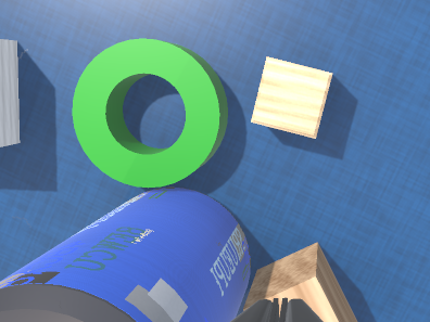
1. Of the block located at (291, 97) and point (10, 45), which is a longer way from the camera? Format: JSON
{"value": "point (10, 45)"}
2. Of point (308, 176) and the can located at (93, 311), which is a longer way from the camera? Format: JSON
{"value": "point (308, 176)"}
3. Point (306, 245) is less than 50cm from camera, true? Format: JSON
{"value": true}
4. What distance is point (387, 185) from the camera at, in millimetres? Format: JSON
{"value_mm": 234}
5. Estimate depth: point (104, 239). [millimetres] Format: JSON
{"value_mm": 171}
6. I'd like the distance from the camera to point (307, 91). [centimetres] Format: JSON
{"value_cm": 20.9}
